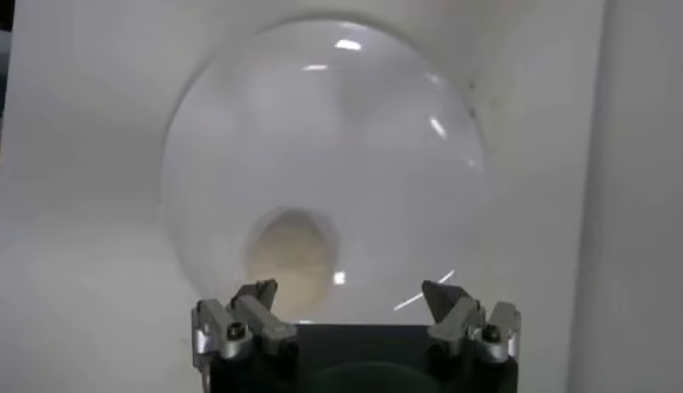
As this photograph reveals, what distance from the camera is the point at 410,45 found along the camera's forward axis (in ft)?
1.40

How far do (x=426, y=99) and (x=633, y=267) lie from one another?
0.28m

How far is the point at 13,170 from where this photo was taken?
0.35 metres

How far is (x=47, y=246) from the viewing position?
0.36m

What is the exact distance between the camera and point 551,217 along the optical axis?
46.2 cm

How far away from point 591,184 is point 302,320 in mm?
372

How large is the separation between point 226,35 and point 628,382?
0.55 meters

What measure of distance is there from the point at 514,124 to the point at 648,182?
14.4cm

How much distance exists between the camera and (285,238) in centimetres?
39.7

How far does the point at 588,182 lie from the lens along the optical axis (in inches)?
18.33

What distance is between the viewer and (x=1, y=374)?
1.148 ft

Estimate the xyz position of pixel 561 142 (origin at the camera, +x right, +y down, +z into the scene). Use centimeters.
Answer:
(25.9, -6.3, 46.3)

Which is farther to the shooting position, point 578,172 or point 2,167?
point 578,172

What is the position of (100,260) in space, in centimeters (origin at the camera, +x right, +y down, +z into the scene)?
(-23.4, 6.2, 36.6)

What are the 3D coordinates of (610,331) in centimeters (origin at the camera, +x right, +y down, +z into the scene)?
(30.0, 15.0, 43.4)

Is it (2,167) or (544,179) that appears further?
(544,179)

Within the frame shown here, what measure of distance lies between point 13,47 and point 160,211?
20.0cm

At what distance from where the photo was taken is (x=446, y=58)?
0.43 meters

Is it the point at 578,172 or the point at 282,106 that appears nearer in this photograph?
the point at 282,106

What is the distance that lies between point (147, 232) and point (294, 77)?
21.1cm

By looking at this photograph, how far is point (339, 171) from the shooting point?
16.03 inches
